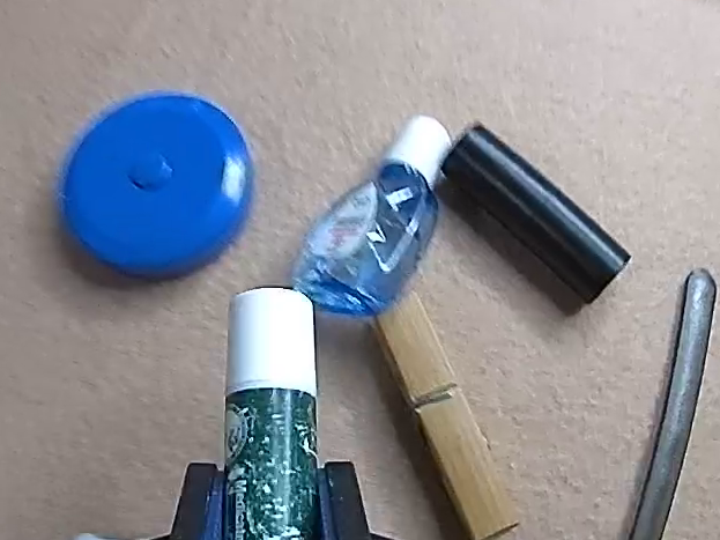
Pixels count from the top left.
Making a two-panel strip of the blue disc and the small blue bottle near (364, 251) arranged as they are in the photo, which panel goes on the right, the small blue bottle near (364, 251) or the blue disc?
the small blue bottle
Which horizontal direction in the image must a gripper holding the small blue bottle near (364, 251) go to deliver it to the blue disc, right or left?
left
